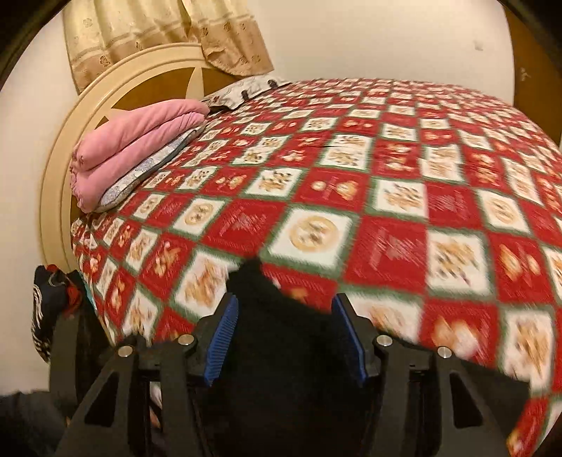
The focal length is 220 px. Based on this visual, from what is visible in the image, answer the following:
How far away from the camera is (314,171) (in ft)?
1.087

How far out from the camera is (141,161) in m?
0.542

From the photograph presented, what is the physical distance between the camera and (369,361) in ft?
0.210

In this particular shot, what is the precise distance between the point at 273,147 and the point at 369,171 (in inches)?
8.83

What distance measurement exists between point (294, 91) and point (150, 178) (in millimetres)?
800

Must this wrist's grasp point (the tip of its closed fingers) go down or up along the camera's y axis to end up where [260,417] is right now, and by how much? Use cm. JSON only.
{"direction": "down", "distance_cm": 9.5}

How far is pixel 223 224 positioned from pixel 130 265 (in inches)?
7.87

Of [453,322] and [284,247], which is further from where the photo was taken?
[284,247]

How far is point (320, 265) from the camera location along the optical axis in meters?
0.218

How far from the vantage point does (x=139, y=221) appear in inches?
15.34

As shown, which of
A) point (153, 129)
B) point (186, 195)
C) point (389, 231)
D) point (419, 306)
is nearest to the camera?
point (419, 306)

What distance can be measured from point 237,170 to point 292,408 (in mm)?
394

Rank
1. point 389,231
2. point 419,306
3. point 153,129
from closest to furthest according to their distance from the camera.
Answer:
point 419,306
point 389,231
point 153,129

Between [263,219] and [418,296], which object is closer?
[418,296]

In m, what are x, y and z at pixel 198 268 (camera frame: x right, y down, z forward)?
(-0.108, 0.033, 0.258)

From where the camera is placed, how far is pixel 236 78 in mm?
1197

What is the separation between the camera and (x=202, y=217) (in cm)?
32.4

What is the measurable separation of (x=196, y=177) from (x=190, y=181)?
1.7 cm

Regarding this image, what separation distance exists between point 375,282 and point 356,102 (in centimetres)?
64.6

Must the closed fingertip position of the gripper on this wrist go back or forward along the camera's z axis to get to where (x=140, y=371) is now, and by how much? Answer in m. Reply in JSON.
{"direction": "back", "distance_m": 0.071}

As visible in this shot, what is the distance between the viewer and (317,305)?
0.630ft

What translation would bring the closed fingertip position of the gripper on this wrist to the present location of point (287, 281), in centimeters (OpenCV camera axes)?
(0.3, 0.3, 8.6)

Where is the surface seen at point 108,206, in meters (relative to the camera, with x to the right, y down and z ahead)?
(-0.503, -0.102, 0.462)

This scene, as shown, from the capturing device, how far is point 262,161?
40.7cm

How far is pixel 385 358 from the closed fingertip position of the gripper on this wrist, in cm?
7.5

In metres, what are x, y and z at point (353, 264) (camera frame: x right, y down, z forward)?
(0.070, 0.023, 0.210)

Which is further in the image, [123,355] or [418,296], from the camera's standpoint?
[418,296]
